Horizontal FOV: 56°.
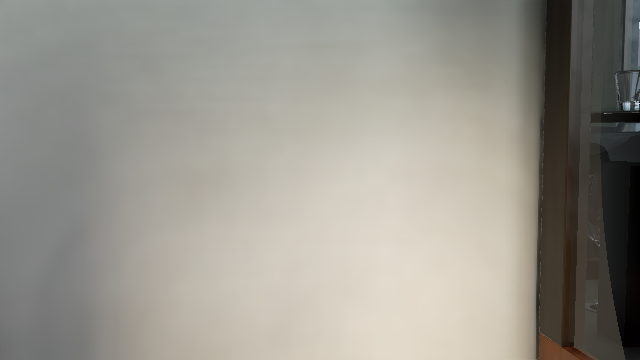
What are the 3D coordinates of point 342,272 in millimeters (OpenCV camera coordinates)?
(26, 106, 683)

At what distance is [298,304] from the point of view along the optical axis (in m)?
0.678

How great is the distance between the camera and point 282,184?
26.10 inches

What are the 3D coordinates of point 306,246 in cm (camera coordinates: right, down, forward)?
(-1.5, 7.5, 67.4)

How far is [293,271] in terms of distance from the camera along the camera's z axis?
2.211ft

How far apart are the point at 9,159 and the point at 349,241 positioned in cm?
37.1

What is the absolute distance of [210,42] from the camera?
63.7 centimetres

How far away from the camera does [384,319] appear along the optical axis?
0.697 meters

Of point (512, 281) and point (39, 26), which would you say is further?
point (512, 281)

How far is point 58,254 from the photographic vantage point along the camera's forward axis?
632mm

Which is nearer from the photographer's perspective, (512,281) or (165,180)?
(165,180)

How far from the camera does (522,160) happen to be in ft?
2.317

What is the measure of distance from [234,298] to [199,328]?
0.166 ft

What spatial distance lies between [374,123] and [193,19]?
0.226m

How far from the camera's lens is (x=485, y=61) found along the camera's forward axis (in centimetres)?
68.8

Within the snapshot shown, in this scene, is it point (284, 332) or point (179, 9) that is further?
point (284, 332)

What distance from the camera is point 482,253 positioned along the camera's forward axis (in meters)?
0.709

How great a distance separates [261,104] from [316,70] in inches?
2.81

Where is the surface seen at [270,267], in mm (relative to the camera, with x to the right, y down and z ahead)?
(-55, 98, 669)

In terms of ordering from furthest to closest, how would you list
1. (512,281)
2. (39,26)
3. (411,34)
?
(512,281) → (411,34) → (39,26)

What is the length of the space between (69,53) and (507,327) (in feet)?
1.919

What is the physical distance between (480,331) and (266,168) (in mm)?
324

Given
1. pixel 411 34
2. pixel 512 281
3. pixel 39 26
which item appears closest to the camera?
pixel 39 26
